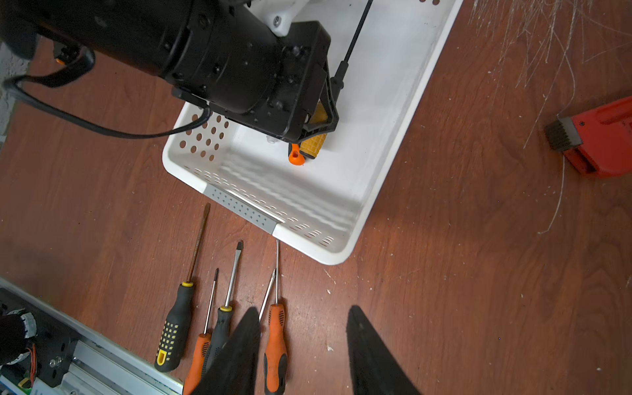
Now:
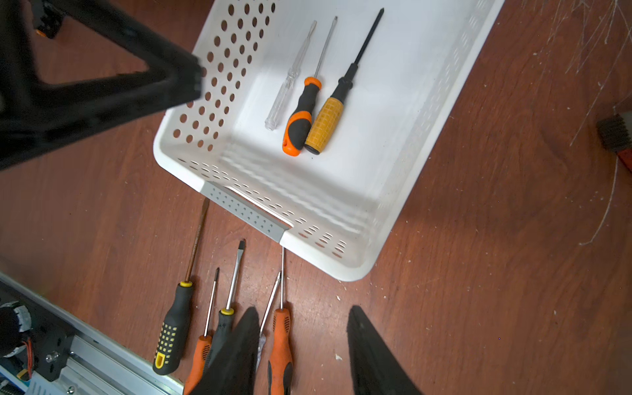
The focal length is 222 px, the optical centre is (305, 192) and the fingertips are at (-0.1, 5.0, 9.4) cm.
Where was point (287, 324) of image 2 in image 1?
[281, 318]
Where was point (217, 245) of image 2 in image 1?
[216, 247]
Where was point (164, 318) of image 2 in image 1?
[166, 317]
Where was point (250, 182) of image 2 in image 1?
[247, 187]
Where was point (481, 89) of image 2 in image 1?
[446, 101]
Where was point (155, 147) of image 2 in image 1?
[164, 155]
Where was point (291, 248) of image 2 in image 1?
[282, 238]
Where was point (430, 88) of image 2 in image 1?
[403, 102]
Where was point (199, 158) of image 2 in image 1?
[202, 167]
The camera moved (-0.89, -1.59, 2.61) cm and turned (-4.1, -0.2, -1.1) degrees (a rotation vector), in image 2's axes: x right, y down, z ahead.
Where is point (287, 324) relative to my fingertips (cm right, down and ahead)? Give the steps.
Same point in image 1: (281, 318)
Lens distortion: small
With the camera's turn undone = (281, 318) rotated by (4.1, 0.2, 1.1) degrees = (280, 297)
Parallax in y = 297 - 324 = -27 px
Pixels from centre = 297 - 192 = 105 px
Depth = (focal length * move down - pixels from centre * move ahead) / parallax = (222 * (-1.59) - 105 * 2.61) / (-27) = (-352.98 - 274.05) / (-27) = -627.03 / (-27) = 23.2 cm
Right of the camera ~ -1.9 cm
Down from the camera ~ 12.9 cm
From the fingertips = (right, down, depth) - fingertips = (-1.9, 12.9, 23.2) - (-0.1, 5.0, 9.4) = (-1.8, 7.9, 13.8) cm
Between the fingers? no
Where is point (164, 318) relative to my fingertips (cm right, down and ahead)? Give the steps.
Same point in image 1: (166, 317)
Lens distortion: small
With the camera's turn undone = (166, 317) rotated by (4.1, 0.2, 1.1) degrees = (170, 294)
Parallax in y = 294 - 318 = -24 px
Pixels from centre = 294 - 192 = 102 px
Depth = (focal length * move down - pixels from centre * move ahead) / parallax = (222 * (-1.59) - 102 * 2.61) / (-24) = (-352.98 - 266.22) / (-24) = -619.2 / (-24) = 25.8 cm
Right of the camera ~ -16.3 cm
Down from the camera ~ 13.7 cm
From the fingertips = (right, down, depth) - fingertips = (-16.3, 13.7, 25.8) - (-0.1, 5.0, 9.4) = (-16.2, 8.7, 16.4) cm
Between the fingers? no
